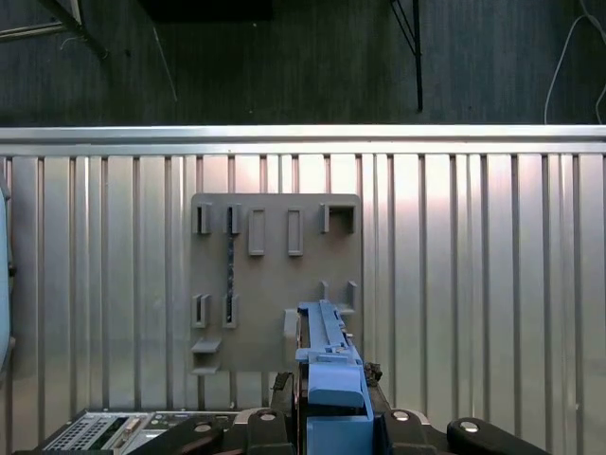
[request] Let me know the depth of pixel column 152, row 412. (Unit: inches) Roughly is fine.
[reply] 18
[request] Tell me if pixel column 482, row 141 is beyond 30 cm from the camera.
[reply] Yes
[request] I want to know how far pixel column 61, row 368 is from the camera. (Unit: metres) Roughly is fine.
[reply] 0.46
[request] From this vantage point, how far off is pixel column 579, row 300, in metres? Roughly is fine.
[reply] 0.47
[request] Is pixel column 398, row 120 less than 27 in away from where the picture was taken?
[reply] No
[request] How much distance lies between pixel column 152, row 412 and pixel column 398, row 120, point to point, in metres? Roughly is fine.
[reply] 1.16
